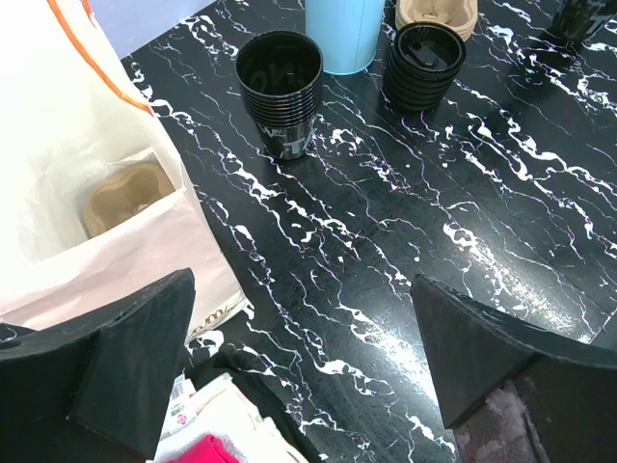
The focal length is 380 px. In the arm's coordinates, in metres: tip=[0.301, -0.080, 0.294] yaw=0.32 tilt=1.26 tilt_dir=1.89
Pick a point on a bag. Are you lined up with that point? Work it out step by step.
Bag: at (78, 124)
Where the gripper would land, going straight down: (312, 351)
Error right in the picture ≈ -0.227 m
Error up in the picture ≈ 0.198 m
Picture right, in the arm's axes = (cos(yaw), sin(yaw)) = (cos(0.32), sin(0.32)) = (0.949, 0.315)
Picture up, in the arm's axes = (-sin(yaw), cos(yaw)) = (-0.315, 0.949)
Move = error right · picture right + error up · picture up = -0.227 · (0.949, 0.315) + 0.198 · (-0.315, 0.949) = (-0.278, 0.116) m
New position = tip + move = (0.301, -0.080) + (-0.278, 0.116) = (0.023, 0.036) m
Length of the move = √((-0.278)² + 0.116²) = 0.301 m
Lined up (within 0.02 m)? 0.301 ≥ 0.02, so no
